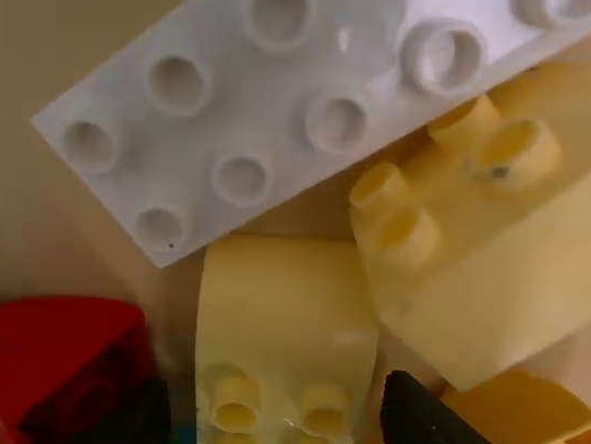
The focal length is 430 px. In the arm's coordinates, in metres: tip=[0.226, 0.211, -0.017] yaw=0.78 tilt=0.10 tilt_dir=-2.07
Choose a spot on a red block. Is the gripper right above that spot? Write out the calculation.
Red block: at (37, 370)
Going straight down, the gripper lands at: (277, 398)
Gap right in the image ≈ -0.043 m
Gap up in the image ≈ 0.020 m
Image right, in the arm's axes = (cos(yaw), sin(yaw)) = (cos(0.78), sin(0.78)) = (0.711, 0.703)
Image up, in the arm's axes = (-sin(yaw), cos(yaw)) = (-0.703, 0.711)
Move = gap right * image right + gap up * image up = -0.043 * (0.711, 0.703) + 0.020 * (-0.703, 0.711) = (-0.045, -0.016) m
Goal = tip + move = (0.226, 0.211) + (-0.045, -0.016) = (0.181, 0.195) m
Length of the move = sqrt((-0.045)^2 + (-0.016)^2) = 0.048 m
Lined up (within 0.02 m)? 0.048 >= 0.02, so no
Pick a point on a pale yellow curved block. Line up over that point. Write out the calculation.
Pale yellow curved block: at (285, 316)
Going straight down, the gripper lands at: (277, 398)
Gap right in the image ≈ 0.002 m
Gap up in the image ≈ 0.029 m
Image right, in the arm's axes = (cos(yaw), sin(yaw)) = (cos(0.78), sin(0.78)) = (0.711, 0.703)
Image up, in the arm's axes = (-sin(yaw), cos(yaw)) = (-0.703, 0.711)
Move = gap right * image right + gap up * image up = 0.002 * (0.711, 0.703) + 0.029 * (-0.703, 0.711) = (-0.019, 0.022) m
Goal = tip + move = (0.226, 0.211) + (-0.019, 0.022) = (0.207, 0.233) m
Length of the move = sqrt((-0.019)^2 + 0.022^2) = 0.029 m
Already lined up (within 0.02 m)? 0.029 >= 0.02, so no
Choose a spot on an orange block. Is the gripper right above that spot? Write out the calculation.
Orange block: at (521, 419)
Going straight down, the gripper lands at: (277, 398)
Gap right in the image ≈ 0.051 m
Gap up in the image ≈ 0.002 m
Image right, in the arm's axes = (cos(yaw), sin(yaw)) = (cos(0.78), sin(0.78)) = (0.711, 0.703)
Image up, in the arm's axes = (-sin(yaw), cos(yaw)) = (-0.703, 0.711)
Move = gap right * image right + gap up * image up = 0.051 * (0.711, 0.703) + 0.002 * (-0.703, 0.711) = (0.035, 0.037) m
Goal = tip + move = (0.226, 0.211) + (0.035, 0.037) = (0.261, 0.248) m
Length of the move = sqrt(0.035^2 + 0.037^2) = 0.051 m
Lined up (within 0.02 m)? 0.051 >= 0.02, so no
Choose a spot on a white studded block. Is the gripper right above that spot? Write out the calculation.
White studded block: at (244, 110)
Going straight down, the gripper lands at: (277, 398)
Gap right in the image ≈ -0.005 m
Gap up in the image ≈ 0.063 m
Image right, in the arm's axes = (cos(yaw), sin(yaw)) = (cos(0.78), sin(0.78)) = (0.711, 0.703)
Image up, in the arm's axes = (-sin(yaw), cos(yaw)) = (-0.703, 0.711)
Move = gap right * image right + gap up * image up = -0.005 * (0.711, 0.703) + 0.063 * (-0.703, 0.711) = (-0.048, 0.041) m
Goal = tip + move = (0.226, 0.211) + (-0.048, 0.041) = (0.178, 0.252) m
Length of the move = sqrt((-0.048)^2 + 0.041^2) = 0.063 m
Lined up (within 0.02 m)? 0.063 >= 0.02, so no
